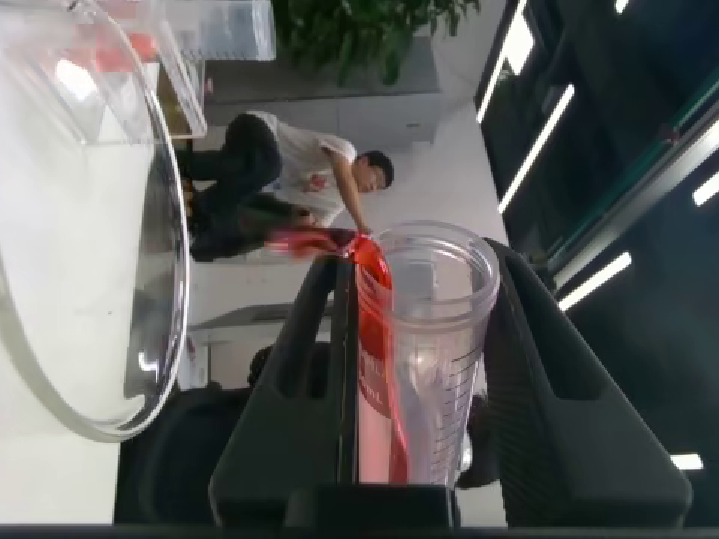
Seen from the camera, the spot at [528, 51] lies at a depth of 4833 millimetres.
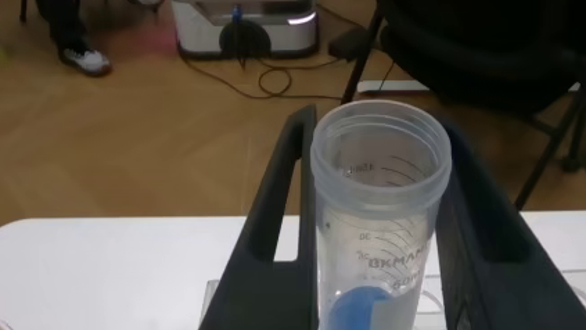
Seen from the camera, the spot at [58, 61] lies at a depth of 1916 millimetres.
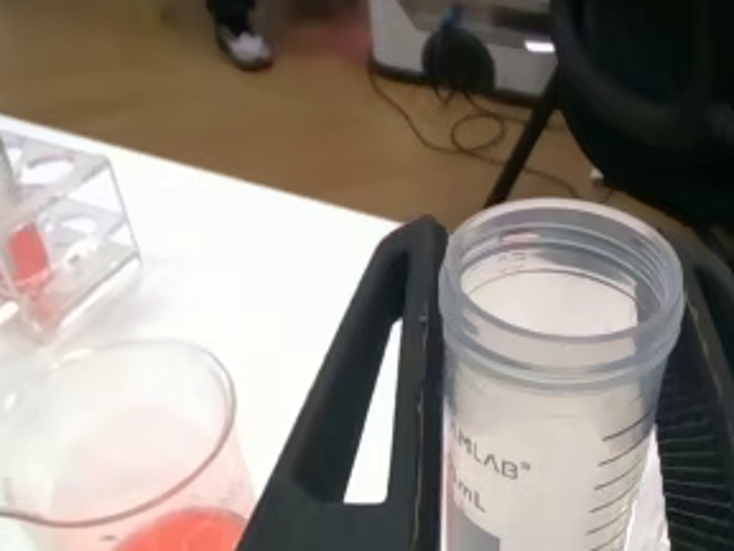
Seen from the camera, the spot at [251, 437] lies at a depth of 403 millimetres.
